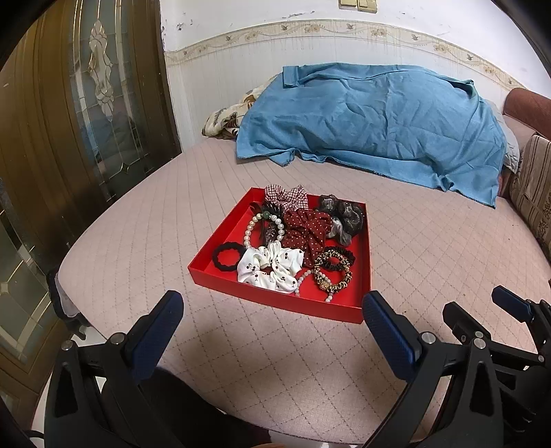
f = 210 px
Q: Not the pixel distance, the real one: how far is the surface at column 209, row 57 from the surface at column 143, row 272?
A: 113.4 cm
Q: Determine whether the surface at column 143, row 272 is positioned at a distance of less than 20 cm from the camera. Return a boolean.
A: false
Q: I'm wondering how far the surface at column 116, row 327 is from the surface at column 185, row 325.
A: 12.5 cm
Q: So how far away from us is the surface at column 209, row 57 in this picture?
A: 81.3 cm
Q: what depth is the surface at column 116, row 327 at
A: 22.9 cm
